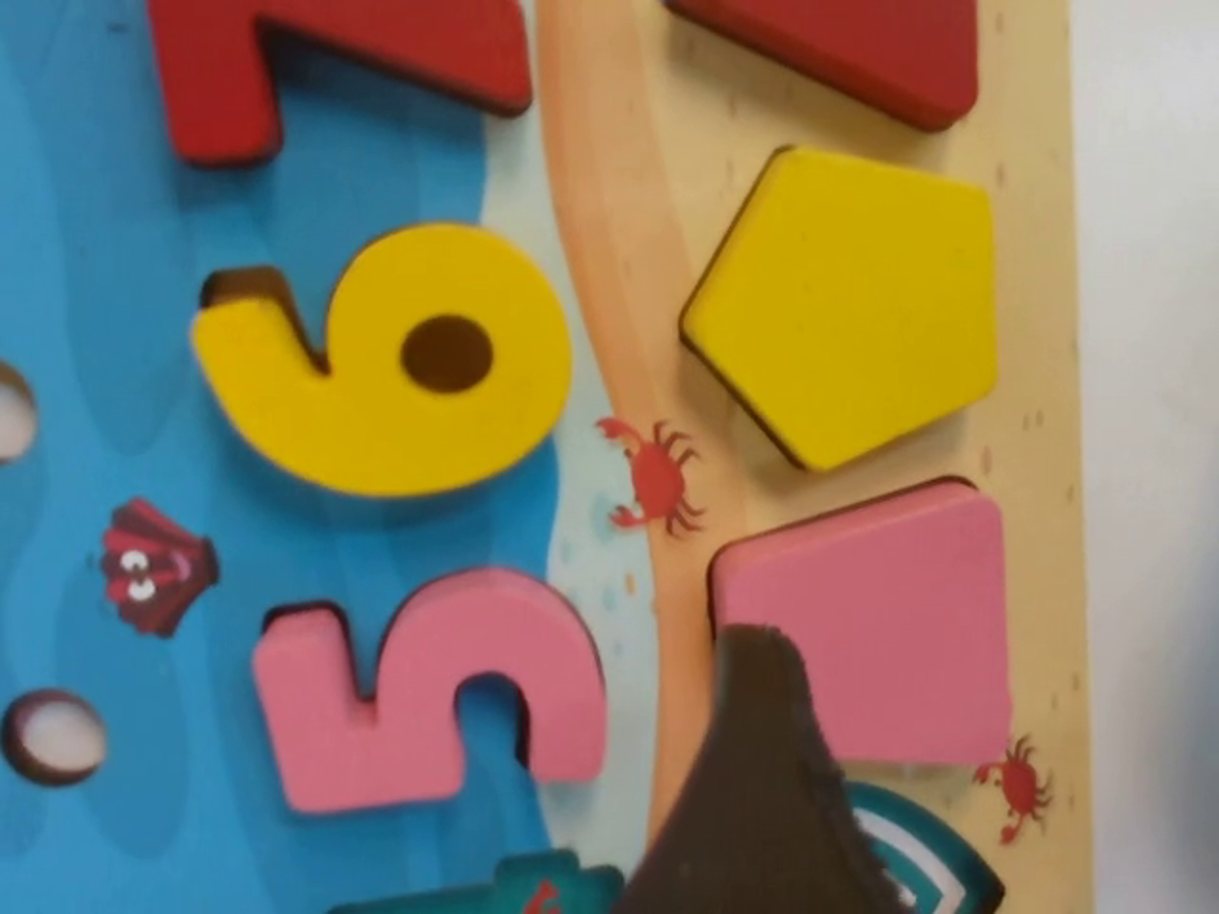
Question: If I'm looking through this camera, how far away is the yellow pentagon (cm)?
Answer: 13 centimeters

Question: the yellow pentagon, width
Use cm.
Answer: 3 centimeters

